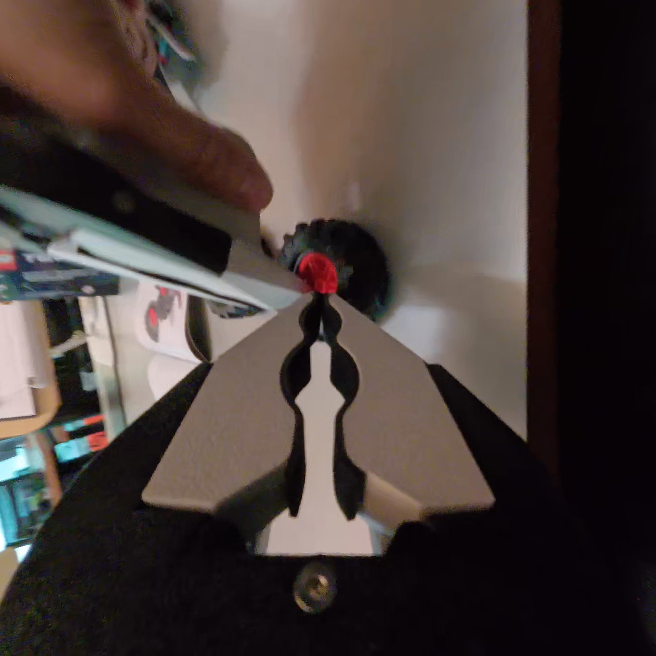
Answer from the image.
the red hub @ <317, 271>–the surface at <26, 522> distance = 268 cm
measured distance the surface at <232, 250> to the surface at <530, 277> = 10 cm
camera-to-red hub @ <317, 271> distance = 16 cm
